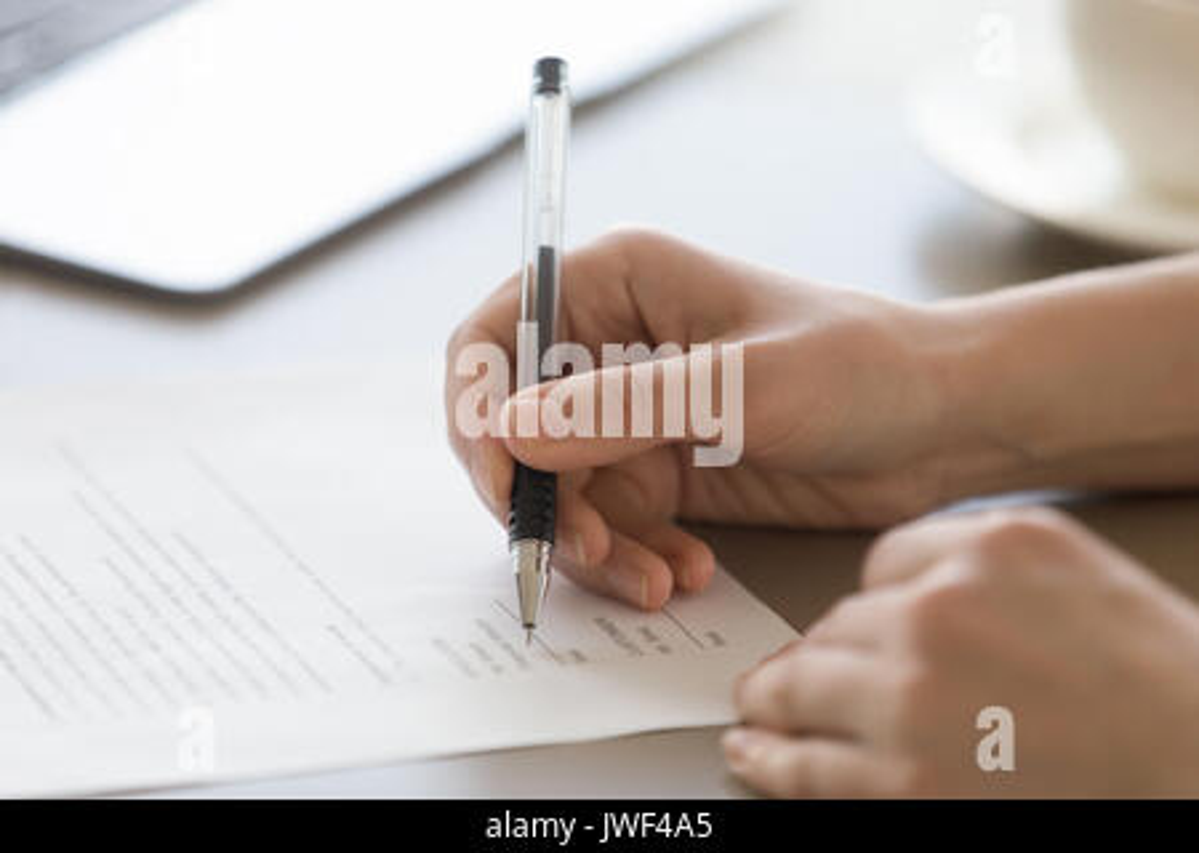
Between pixel (845, 126) and the black pen @ (536, 323), which is nearer the lens? Answer in a sentence.
Depth-wise, of the black pen @ (536, 323) and pixel (845, 126), the nearer is the black pen @ (536, 323).
How far is the black pen grip from where the picture was taken? Answer in a sentence.
The estimated depth of the black pen grip from the camera is 73.4 centimeters.
If I'm looking through this camera, how far away is pixel (933, 377)? Answer in a sentence.
The estimated depth of pixel (933, 377) from the camera is 77.3 centimeters.
Depth order question: does pixel (86, 59) come after pixel (337, 553) going away from the camera? Return a boolean.
true
What is the direct line distance between the black pen @ (536, 323) and the black pen grip @ (534, 505)? Answer in a sentence.
The black pen @ (536, 323) and the black pen grip @ (534, 505) sit about 5.9 centimeters from each other.
